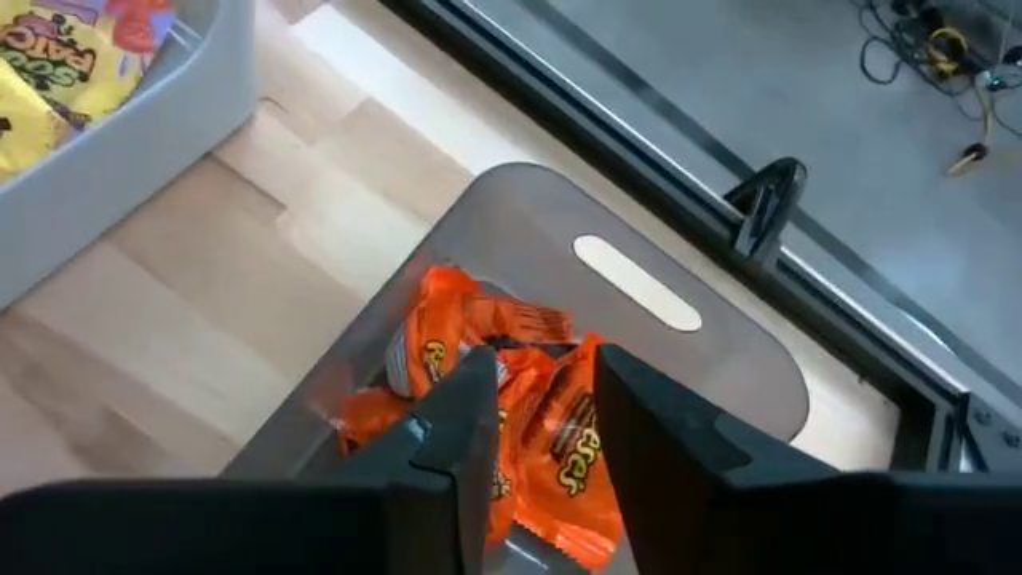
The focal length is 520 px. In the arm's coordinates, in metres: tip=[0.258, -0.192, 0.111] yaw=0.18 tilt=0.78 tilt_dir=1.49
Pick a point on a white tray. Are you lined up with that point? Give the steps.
White tray: pixel (69, 198)
Going straight down, the gripper lands at: (463, 435)
Offset right in the image: about -0.143 m
Offset up in the image: about 0.067 m
Image right, in the arm's axes = (cos(yaw), sin(yaw)) = (cos(0.18), sin(0.18)) = (0.984, 0.179)
Image up, in the arm's axes = (-sin(yaw), cos(yaw)) = (-0.179, 0.984)
Move = offset right * image right + offset up * image up = -0.143 * (0.984, 0.179) + 0.067 * (-0.179, 0.984) = (-0.153, 0.040) m
New position = tip + move = (0.258, -0.192) + (-0.153, 0.040) = (0.105, -0.152) m
Length of the move = sqrt((-0.153)^2 + 0.040^2) = 0.158 m
Lined up (within 0.02 m)? 0.158 >= 0.02, so no
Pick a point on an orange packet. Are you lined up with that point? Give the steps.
Orange packet: pixel (566, 510)
Going straight down, the gripper lands at: (463, 435)
Offset right in the image: about 0.035 m
Offset up in the image: about -0.029 m
Image right, in the arm's axes = (cos(yaw), sin(yaw)) = (cos(0.18), sin(0.18)) = (0.984, 0.179)
Image up, in the arm's axes = (-sin(yaw), cos(yaw)) = (-0.179, 0.984)
Move = offset right * image right + offset up * image up = 0.035 * (0.984, 0.179) + (-0.029) * (-0.179, 0.984) = (0.040, -0.022) m
New position = tip + move = (0.258, -0.192) + (0.040, -0.022) = (0.298, -0.214) m
Length of the move = sqrt(0.040^2 + (-0.022)^2) = 0.046 m
Lined up (within 0.02 m)? 0.046 >= 0.02, so no
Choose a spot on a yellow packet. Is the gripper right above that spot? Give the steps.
Yellow packet: pixel (34, 128)
Going straight down, the gripper lands at: (463, 435)
Offset right in the image: about -0.164 m
Offset up in the image: about 0.096 m
Image right, in the arm's axes = (cos(yaw), sin(yaw)) = (cos(0.18), sin(0.18)) = (0.984, 0.179)
Image up, in the arm's axes = (-sin(yaw), cos(yaw)) = (-0.179, 0.984)
Move = offset right * image right + offset up * image up = -0.164 * (0.984, 0.179) + 0.096 * (-0.179, 0.984) = (-0.179, 0.065) m
New position = tip + move = (0.258, -0.192) + (-0.179, 0.065) = (0.079, -0.127) m
Length of the move = sqrt((-0.179)^2 + 0.065^2) = 0.190 m
Lined up (within 0.02 m)? 0.190 >= 0.02, so no
